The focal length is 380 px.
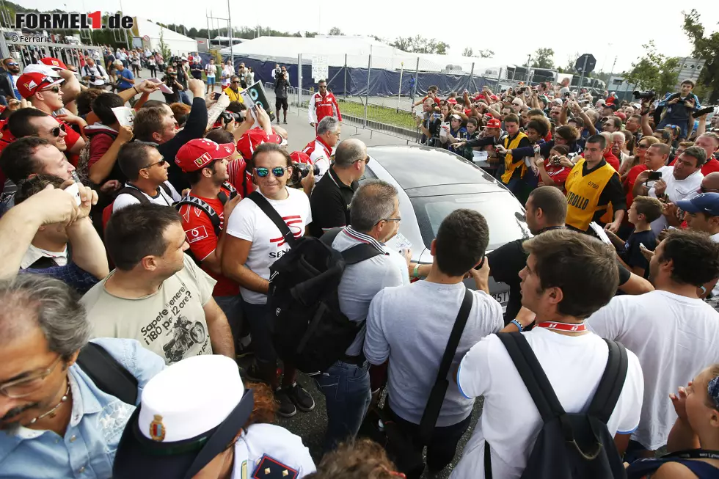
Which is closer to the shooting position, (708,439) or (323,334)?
(708,439)

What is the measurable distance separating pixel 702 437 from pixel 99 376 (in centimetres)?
217

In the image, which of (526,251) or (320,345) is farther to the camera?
(320,345)

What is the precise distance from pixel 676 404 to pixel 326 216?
269cm

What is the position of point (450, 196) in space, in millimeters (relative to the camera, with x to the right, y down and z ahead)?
(931, -437, 3863)

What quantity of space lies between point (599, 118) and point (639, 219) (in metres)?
9.69

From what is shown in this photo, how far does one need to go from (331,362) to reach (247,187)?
7.74 feet

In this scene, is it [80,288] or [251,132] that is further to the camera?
[251,132]

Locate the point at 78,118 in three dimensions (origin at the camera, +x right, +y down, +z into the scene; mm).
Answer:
(-3701, -1597, 4961)

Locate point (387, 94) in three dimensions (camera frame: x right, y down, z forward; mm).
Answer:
(2088, -11025, 28547)

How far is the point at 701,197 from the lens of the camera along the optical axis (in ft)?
9.66

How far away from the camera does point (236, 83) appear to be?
10.7 m

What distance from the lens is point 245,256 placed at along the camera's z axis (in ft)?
8.70

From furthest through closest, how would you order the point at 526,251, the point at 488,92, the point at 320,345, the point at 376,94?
the point at 376,94 → the point at 488,92 → the point at 320,345 → the point at 526,251

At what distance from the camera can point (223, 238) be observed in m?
2.72

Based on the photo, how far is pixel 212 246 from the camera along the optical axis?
2.72 meters

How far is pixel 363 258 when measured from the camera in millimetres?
2078

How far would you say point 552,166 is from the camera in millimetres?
5387

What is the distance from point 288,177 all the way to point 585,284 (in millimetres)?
2153

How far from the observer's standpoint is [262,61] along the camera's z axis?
30.5 m

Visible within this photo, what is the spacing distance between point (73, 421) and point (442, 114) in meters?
10.6

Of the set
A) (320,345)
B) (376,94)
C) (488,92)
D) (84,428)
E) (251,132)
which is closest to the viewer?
(84,428)

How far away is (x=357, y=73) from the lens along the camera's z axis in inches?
1068
